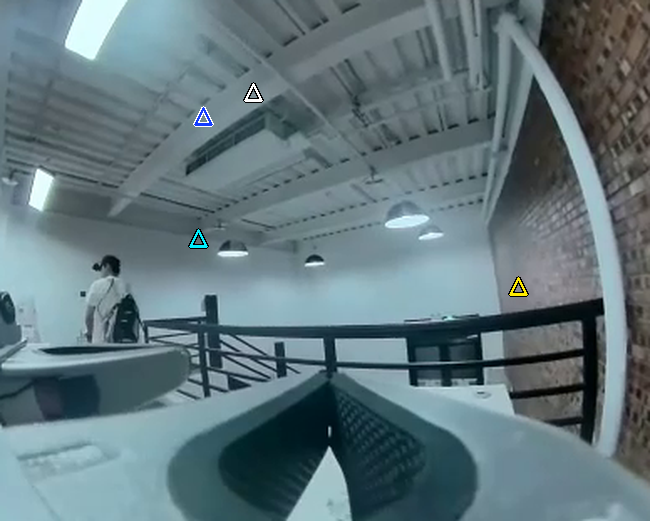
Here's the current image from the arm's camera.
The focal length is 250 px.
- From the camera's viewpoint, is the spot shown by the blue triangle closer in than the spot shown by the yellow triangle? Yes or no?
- Yes.
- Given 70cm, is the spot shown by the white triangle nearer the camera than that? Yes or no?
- No.
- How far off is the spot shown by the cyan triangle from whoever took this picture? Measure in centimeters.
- Approximately 496cm.
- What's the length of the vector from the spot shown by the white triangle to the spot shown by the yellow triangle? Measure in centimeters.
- About 388cm, straight-line.
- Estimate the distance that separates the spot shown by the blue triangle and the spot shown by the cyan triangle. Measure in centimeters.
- roughly 345cm
